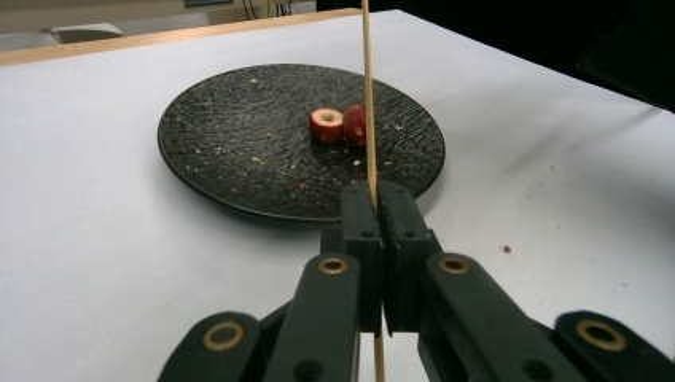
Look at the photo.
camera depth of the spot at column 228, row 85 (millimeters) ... 298
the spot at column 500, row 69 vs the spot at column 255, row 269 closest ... spot at column 255, row 269
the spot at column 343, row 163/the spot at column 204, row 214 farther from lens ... spot at column 343, row 163
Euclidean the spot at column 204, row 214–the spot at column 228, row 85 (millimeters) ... 137
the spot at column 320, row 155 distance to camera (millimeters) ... 256
